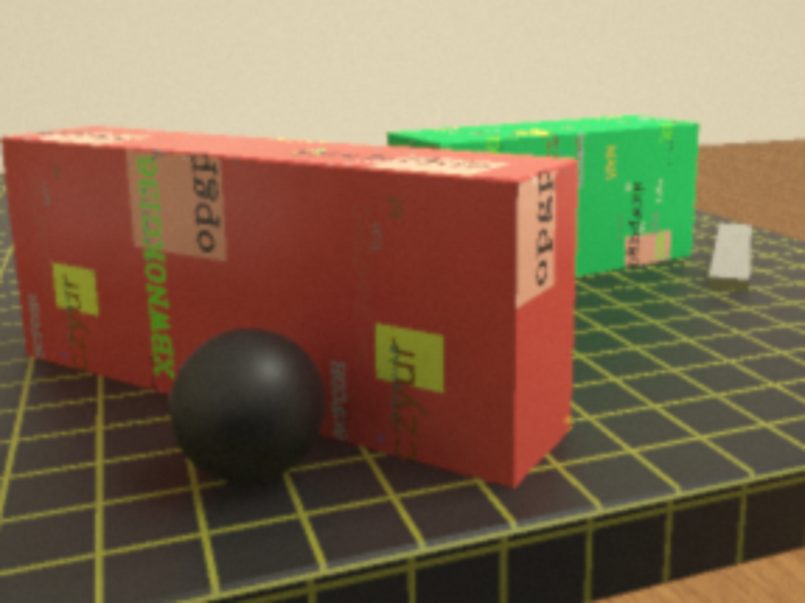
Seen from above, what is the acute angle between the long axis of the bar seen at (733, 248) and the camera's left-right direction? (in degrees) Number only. 68
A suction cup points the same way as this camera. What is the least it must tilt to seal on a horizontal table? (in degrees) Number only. 73
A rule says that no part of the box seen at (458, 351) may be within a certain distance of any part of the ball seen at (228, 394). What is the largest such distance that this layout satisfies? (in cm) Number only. 0.7
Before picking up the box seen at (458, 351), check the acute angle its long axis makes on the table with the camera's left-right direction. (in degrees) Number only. 32
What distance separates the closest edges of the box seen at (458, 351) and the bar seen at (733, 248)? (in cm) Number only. 17.9
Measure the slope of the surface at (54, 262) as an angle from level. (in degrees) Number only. 90
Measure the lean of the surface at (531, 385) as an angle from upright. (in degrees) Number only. 0
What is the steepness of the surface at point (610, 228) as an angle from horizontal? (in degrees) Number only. 90
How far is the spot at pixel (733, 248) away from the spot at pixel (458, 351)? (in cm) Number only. 28.6
